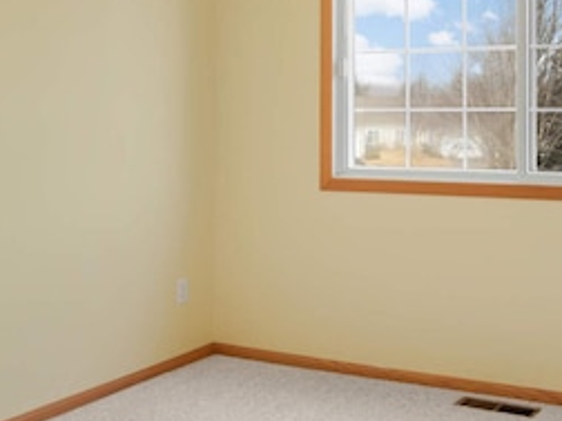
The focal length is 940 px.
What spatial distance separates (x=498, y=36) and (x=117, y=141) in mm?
1717

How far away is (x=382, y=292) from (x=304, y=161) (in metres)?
0.71

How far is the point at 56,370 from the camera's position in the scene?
12.9 ft

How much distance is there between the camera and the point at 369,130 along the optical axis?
439 cm

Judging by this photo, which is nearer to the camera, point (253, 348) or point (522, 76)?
point (522, 76)

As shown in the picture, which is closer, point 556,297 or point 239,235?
point 556,297

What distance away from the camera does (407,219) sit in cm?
419

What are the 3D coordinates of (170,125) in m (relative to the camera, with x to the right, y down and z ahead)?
(-0.51, -0.40, 4.42)

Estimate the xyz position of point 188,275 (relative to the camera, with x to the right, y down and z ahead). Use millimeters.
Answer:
(-436, 302, 4615)

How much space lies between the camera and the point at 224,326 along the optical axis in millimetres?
4759

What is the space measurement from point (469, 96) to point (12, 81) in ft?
6.24

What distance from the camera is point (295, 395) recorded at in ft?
13.4

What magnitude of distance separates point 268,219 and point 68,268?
1.03 meters

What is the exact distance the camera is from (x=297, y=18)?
438 centimetres

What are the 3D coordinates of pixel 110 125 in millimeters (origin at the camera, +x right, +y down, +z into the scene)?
(-726, -368, 4089)

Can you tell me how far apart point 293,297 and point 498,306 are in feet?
3.34

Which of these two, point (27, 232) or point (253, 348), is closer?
point (27, 232)

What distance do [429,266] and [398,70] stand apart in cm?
91

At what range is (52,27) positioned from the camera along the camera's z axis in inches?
148

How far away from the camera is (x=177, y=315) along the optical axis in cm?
456

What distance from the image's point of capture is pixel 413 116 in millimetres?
4261
